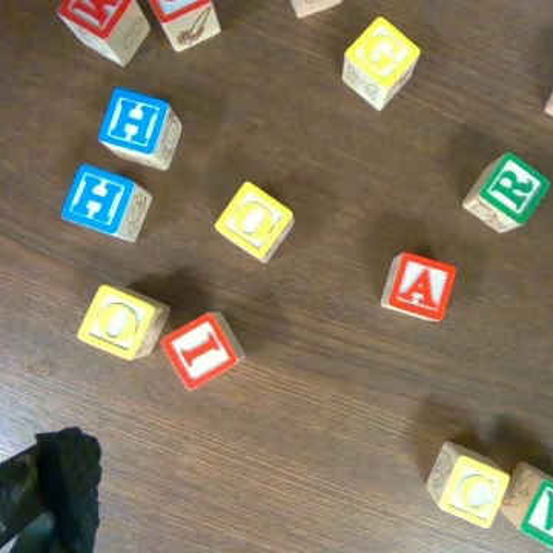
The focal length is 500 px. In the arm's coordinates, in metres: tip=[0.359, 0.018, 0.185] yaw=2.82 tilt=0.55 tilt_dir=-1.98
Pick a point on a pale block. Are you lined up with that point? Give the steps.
Pale block: at (106, 22)
Where the gripper would land: (323, 368)
Error right in the picture ≈ -0.118 m
Error up in the picture ≈ 0.184 m
Picture right, in the arm's axes = (cos(yaw), sin(yaw)) = (cos(2.82), sin(2.82)) = (-0.949, 0.316)
Picture up, in the arm's axes = (-sin(yaw), cos(yaw)) = (-0.316, -0.949)
Move = error right × picture right + error up × picture up = -0.118 × (-0.949, 0.316) + 0.184 × (-0.316, -0.949) = (0.054, -0.212) m
New position = tip + move = (0.359, 0.018) + (0.054, -0.212) = (0.413, -0.194) m
Length of the move = √(0.054² + (-0.212)²) = 0.219 m
Lined up (within 0.02 m)? 0.219 ≥ 0.02, so no
